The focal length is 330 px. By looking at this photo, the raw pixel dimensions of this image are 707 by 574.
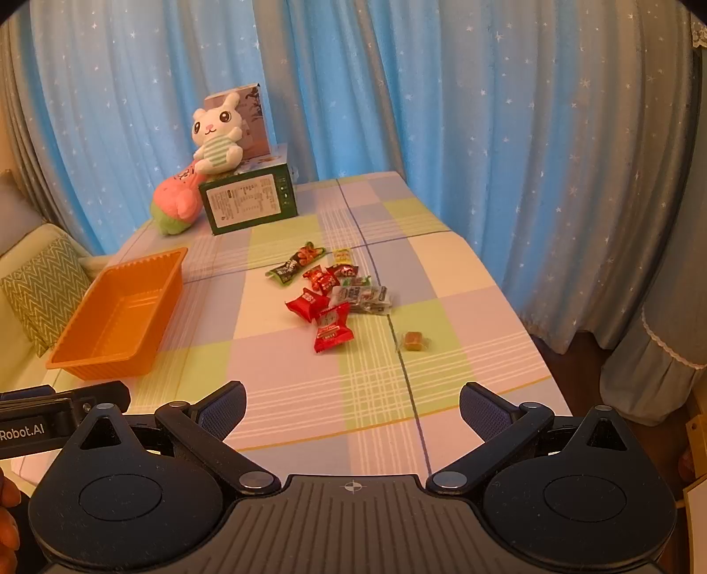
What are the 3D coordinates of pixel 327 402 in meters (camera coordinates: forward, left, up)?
(0.354, 0.028, -0.107)

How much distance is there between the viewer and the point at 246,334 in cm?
45.3

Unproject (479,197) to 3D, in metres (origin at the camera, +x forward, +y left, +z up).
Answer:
(0.924, -0.387, 0.333)

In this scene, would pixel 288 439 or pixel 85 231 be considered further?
pixel 85 231

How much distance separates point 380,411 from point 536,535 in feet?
1.007

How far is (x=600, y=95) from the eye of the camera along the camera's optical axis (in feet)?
2.029

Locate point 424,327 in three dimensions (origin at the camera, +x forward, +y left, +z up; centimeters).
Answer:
(42.2, -9.3, -2.9)

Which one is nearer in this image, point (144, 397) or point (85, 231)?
point (144, 397)

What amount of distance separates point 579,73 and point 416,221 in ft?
2.418

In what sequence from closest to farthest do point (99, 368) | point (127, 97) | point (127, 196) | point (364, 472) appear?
point (364, 472) → point (99, 368) → point (127, 97) → point (127, 196)

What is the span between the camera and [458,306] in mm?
443

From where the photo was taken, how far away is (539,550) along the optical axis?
0.035 metres

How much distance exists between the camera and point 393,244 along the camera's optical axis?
0.580m

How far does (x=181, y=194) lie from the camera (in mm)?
691

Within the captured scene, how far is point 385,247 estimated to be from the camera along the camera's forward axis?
576mm

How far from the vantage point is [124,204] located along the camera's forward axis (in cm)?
113.9

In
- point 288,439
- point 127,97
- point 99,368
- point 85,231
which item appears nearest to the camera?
point 288,439

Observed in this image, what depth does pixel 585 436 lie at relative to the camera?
63 millimetres

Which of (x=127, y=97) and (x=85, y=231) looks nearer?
(x=127, y=97)

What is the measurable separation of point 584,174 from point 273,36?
1.006m

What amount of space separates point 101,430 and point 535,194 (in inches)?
45.73

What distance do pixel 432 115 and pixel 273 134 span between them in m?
0.464

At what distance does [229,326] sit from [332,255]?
0.719ft
